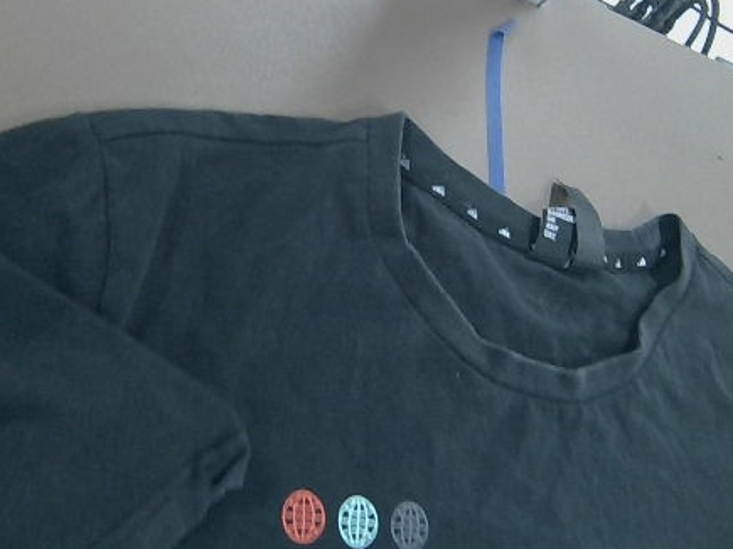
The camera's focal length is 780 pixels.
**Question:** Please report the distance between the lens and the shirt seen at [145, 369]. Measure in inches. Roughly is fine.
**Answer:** Somewhere near 10 inches.

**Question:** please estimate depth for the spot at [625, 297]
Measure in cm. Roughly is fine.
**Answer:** The camera is 41 centimetres from the spot at [625, 297].

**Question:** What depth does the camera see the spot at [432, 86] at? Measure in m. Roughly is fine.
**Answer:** Maybe 0.39 metres.

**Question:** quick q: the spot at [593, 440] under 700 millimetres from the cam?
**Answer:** yes

